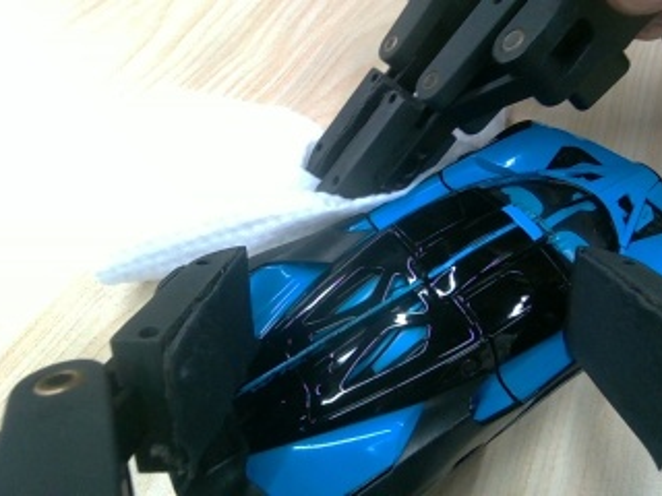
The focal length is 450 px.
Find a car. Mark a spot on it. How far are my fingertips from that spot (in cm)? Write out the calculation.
Where the fingertips would meet: pixel (404, 278), depth ≈ 11.4 cm
Car: pixel (410, 302), depth ≈ 9.3 cm
Ahead = object depth - fingertip depth = 9.3 - 11.4 = -2.1 cm
Right of the fingertips ≈ -0.1 cm
Down from the fingertips ≈ 0.4 cm
Distance = √(ahead² + right² + down²) = √((-2.1)² + (-0.1)² + 0.4²) = 2.1 cm
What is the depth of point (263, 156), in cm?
16.4
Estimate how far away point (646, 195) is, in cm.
11.0
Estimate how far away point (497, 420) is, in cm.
8.9
